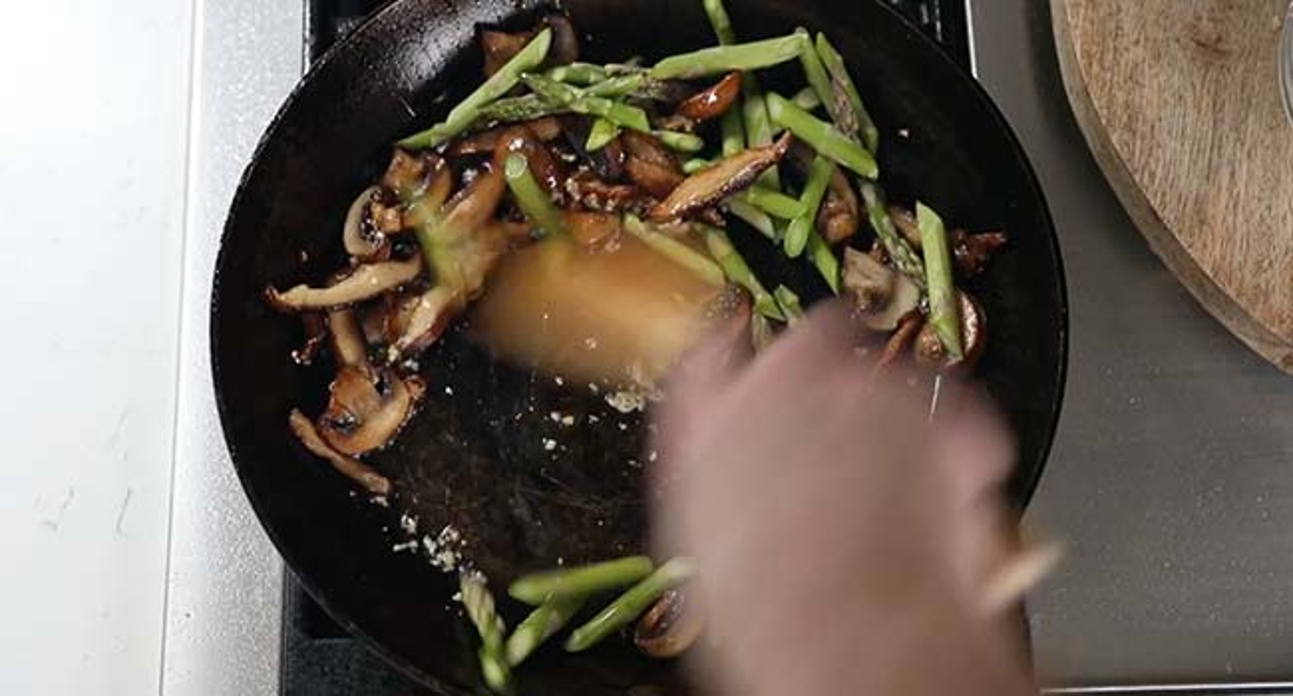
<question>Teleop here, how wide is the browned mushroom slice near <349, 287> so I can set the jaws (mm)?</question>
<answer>9 mm</answer>
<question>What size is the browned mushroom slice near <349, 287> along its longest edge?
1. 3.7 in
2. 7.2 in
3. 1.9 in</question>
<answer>3</answer>
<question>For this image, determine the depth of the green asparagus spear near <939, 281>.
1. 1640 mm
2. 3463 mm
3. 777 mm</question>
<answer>3</answer>
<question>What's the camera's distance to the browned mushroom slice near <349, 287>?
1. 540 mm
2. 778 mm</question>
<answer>2</answer>
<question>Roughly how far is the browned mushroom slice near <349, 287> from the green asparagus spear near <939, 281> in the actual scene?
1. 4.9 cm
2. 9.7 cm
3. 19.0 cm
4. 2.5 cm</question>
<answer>3</answer>
